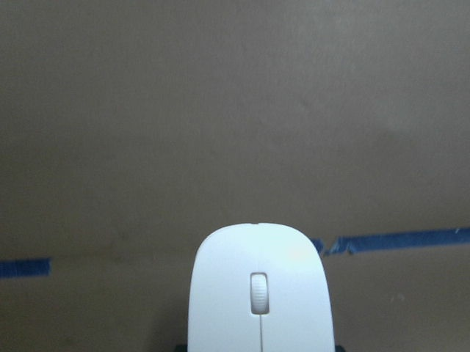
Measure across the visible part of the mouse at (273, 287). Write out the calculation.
True span ≈ 5.1 cm
Edges: (190, 287), (327, 287)
Span in the image = 327 − 190 = 137 px
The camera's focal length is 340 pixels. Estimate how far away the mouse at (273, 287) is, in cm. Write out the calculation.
Depth = focal length × true span ÷ span in the image = 340 × 5.1 ÷ 137 = 12.7 cm
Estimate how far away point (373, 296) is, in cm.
20.7
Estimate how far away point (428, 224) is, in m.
0.21
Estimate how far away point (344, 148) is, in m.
0.22
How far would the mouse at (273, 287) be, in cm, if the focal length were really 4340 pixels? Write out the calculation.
Depth = focal length × true span ÷ span in the image = 4340 × 5.1 ÷ 137 = 161.6 cm
